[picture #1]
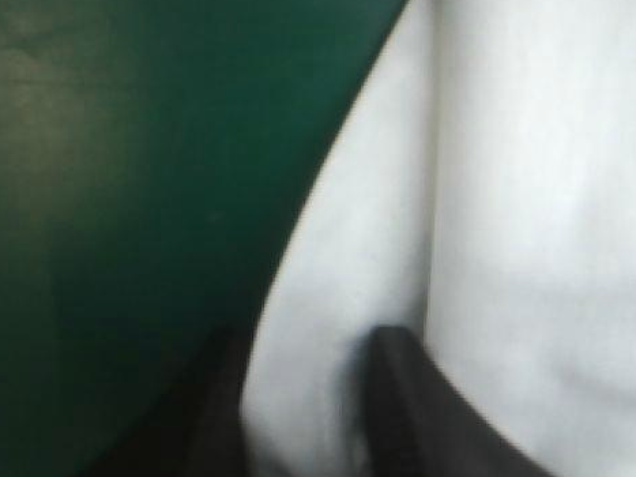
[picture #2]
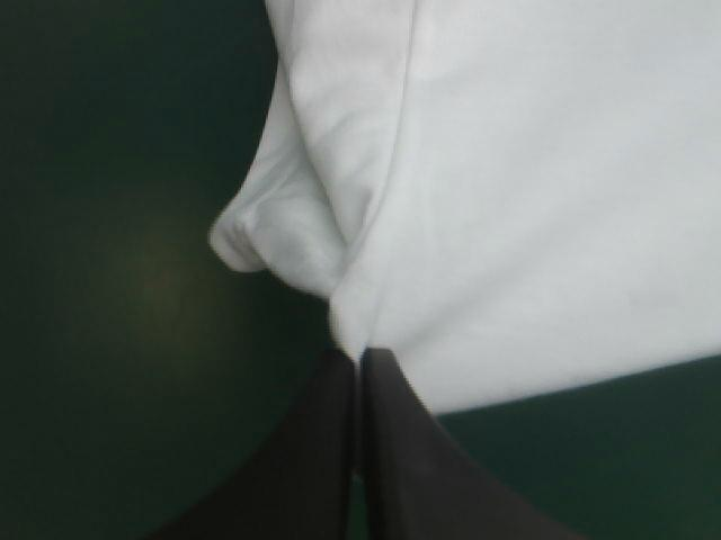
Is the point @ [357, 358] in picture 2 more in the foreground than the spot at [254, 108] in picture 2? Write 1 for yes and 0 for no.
1
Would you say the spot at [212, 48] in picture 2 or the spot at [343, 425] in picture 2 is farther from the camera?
the spot at [212, 48] in picture 2
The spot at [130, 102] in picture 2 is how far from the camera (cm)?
21.0 centimetres
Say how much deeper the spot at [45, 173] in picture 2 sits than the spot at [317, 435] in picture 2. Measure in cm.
12.9 centimetres
